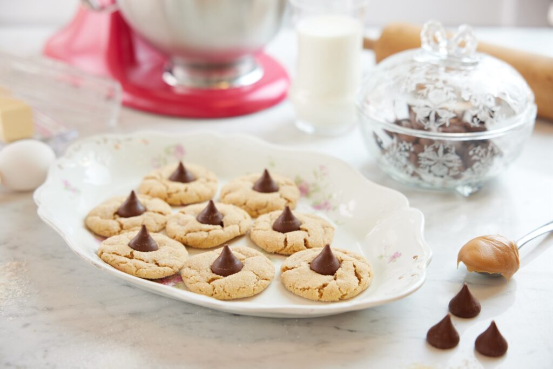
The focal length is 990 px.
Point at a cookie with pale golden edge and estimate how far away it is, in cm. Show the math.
Position in the image: (231, 282)
Opposite edges: (182, 276), (274, 273)
Apparent span = √((274 − 182)² + (276 − 273)²) = 92 px
Real span ≈ 6.8 cm
Distance from the camera = focal length × real span / apparent span = 990 × 6.8 / 92 = 73.2 cm
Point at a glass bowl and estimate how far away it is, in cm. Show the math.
Position in the image: (445, 112)
Opposite edges: (357, 106), (534, 119)
Apparent span = √((534 − 357)² + (119 − 106)²) = 177 px
Real span ≈ 15.6 cm
Distance from the camera = focal length × real span / apparent span = 990 × 15.6 / 177 = 87.3 cm
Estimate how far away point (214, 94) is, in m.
1.05
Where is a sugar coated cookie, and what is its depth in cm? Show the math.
Position in the image: (324, 282)
Opposite edges: (281, 274), (372, 275)
Apparent span = √((372 − 281)² + (275 − 274)²) = 91 px
Real span ≈ 6.7 cm
Distance from the camera = focal length × real span / apparent span = 990 × 6.7 / 91 = 72.9 cm
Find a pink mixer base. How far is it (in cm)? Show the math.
Position in the image: (147, 69)
Opposite edges: (51, 38), (278, 102)
Apparent span = √((278 − 51)² + (102 − 38)²) = 236 px
Real span ≈ 25.9 cm
Distance from the camera = focal length × real span / apparent span = 990 × 25.9 / 236 = 108.6 cm
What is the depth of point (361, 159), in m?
0.97
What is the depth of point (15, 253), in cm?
79.4
